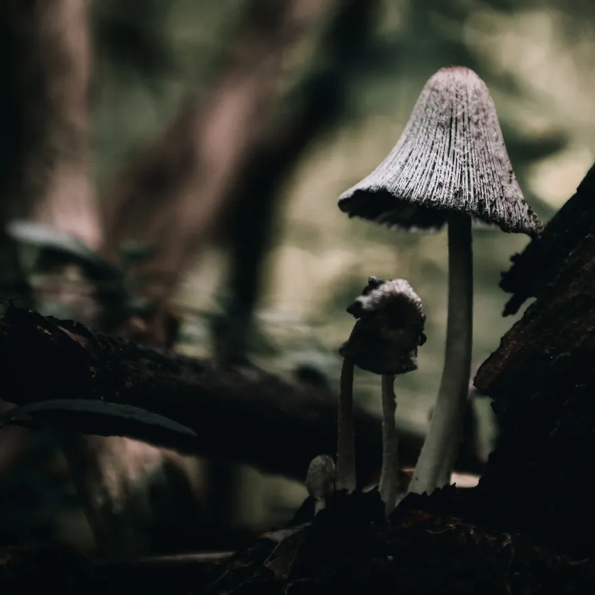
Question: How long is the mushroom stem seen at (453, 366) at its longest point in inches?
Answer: close to 2.4 inches

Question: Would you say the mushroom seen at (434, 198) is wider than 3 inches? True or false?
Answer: False.

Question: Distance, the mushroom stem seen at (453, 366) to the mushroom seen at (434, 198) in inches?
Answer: I get 1.6 inches.

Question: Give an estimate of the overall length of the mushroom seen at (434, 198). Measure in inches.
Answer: 3.4 inches or so.

